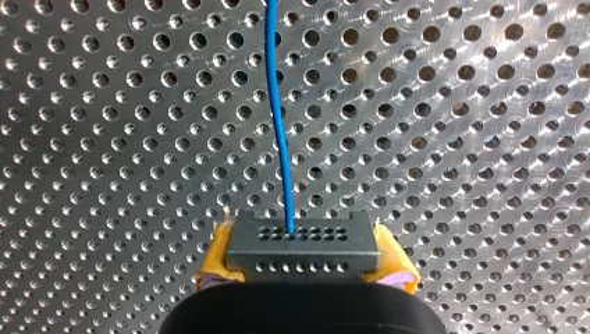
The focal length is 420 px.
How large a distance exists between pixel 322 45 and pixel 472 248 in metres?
0.164

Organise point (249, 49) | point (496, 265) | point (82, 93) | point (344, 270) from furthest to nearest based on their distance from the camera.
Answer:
point (496, 265) > point (82, 93) > point (249, 49) > point (344, 270)

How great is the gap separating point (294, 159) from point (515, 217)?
0.142 meters

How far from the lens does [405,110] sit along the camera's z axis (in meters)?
0.233

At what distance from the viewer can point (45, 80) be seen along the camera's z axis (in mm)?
241

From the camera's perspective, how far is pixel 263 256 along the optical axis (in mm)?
107

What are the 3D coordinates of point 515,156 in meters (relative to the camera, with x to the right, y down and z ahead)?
(0.125, -0.013, 0.241)

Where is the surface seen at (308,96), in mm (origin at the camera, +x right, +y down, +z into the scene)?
(6, -46, 233)

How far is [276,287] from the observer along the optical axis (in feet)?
0.264

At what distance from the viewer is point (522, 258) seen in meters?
0.276

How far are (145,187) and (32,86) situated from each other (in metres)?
0.086

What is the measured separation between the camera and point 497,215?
26.4 centimetres

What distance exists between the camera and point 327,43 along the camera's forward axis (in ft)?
0.716

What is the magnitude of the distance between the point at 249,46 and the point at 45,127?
0.139 metres

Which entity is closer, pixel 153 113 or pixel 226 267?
pixel 226 267

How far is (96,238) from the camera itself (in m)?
0.299

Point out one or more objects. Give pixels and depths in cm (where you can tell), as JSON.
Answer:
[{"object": "tabletop", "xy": [451, 139], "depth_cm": 24.0}, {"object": "connector", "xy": [302, 235], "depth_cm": 11.3}, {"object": "blue cable", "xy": [280, 139]}]

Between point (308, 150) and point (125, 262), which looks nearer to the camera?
point (308, 150)
